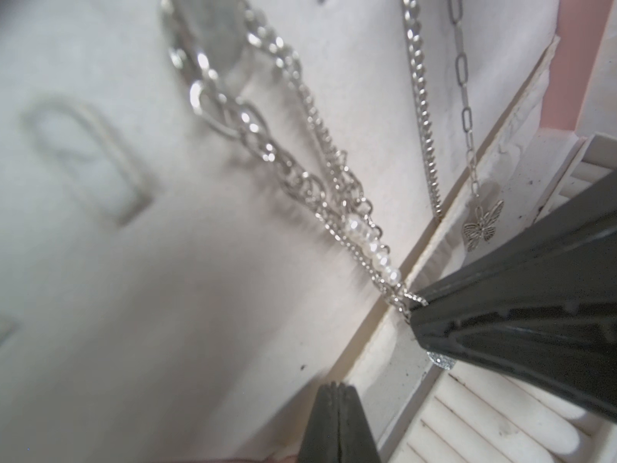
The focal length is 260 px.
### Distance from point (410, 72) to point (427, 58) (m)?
About 0.009 meters, straight-line.

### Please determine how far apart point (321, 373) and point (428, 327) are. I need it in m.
Approximately 0.042 meters.

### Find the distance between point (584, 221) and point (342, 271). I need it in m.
That's roughly 0.064 meters.

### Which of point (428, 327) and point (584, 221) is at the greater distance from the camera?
Point (428, 327) is further away.

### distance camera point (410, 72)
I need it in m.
0.075 meters.

